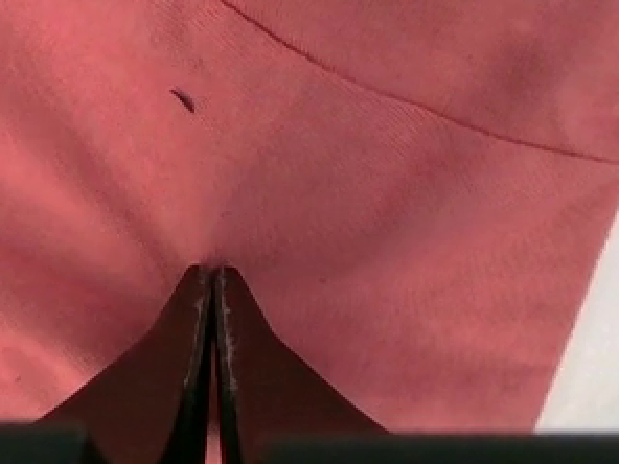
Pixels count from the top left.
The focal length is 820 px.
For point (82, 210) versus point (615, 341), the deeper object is point (615, 341).
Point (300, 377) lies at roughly 94 mm from the camera.
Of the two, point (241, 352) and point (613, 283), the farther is point (613, 283).
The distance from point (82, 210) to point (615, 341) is 114 mm.
